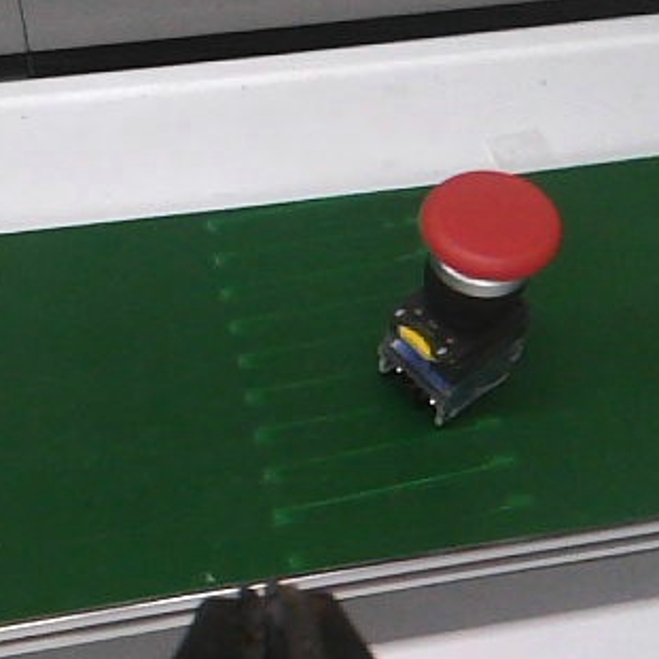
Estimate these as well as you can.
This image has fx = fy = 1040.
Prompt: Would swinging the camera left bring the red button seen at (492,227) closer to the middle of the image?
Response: no

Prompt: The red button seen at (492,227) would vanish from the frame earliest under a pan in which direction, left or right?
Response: left

